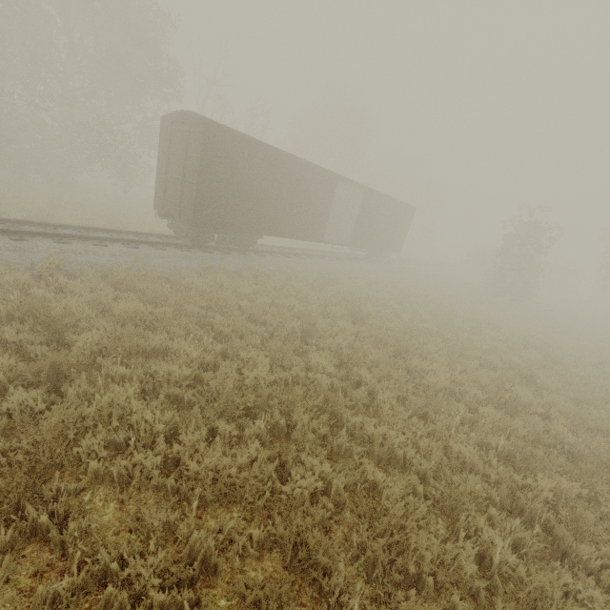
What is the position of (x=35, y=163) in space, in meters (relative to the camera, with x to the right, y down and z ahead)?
(-18.79, -9.88, 21.28)

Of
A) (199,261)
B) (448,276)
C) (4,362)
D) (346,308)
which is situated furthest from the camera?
(448,276)

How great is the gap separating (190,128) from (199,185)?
2063 millimetres

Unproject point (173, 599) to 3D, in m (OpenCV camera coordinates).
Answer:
(-1.11, 2.50, 2.59)

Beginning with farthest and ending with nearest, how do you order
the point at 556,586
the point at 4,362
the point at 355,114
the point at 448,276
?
the point at 355,114 → the point at 448,276 → the point at 4,362 → the point at 556,586

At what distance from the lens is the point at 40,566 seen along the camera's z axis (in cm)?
267

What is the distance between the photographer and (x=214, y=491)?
3537 mm

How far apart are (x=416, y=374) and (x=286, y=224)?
9.92 meters

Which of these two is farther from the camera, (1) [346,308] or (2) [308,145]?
(2) [308,145]

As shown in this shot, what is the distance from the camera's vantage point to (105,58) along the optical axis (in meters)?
19.8

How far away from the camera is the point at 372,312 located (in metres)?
11.0

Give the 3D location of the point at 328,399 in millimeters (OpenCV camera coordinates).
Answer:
(415, 1685, 5418)

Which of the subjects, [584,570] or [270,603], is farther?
[584,570]

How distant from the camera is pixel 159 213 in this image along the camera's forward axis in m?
12.0

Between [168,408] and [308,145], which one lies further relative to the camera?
[308,145]

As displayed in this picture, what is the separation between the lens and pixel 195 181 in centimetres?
1099

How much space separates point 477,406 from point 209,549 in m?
6.38

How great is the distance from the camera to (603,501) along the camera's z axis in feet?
15.7

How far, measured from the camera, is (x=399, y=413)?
5.68 metres

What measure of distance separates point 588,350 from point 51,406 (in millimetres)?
19290

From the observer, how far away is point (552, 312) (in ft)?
75.0

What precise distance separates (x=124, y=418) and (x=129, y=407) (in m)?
0.15
